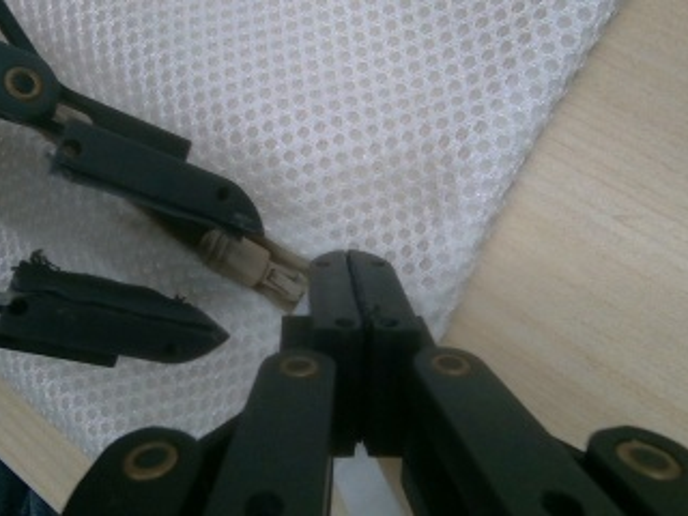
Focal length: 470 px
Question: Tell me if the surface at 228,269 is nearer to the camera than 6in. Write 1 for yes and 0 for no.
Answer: 1

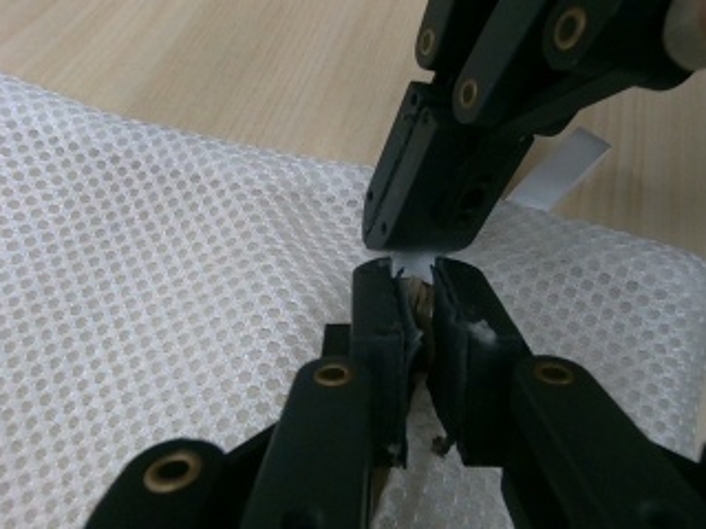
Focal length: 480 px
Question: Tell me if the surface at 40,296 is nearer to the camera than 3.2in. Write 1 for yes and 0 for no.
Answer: 0

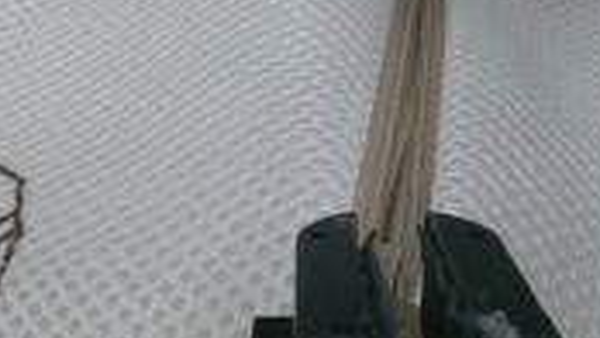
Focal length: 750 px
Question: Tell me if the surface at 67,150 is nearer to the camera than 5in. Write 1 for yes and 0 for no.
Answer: 0

